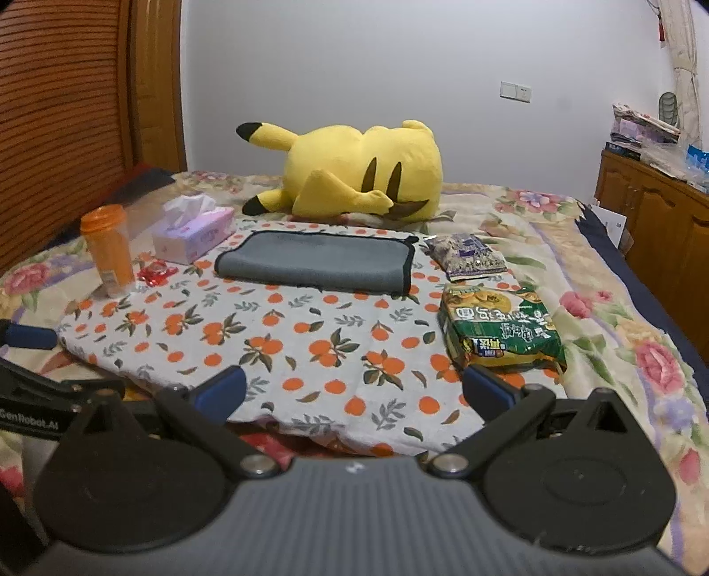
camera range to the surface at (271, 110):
1.66m
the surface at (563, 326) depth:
0.42m
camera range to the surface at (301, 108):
1.63m
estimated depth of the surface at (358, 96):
1.55m
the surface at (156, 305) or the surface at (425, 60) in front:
the surface at (156, 305)
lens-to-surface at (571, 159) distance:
1.48m
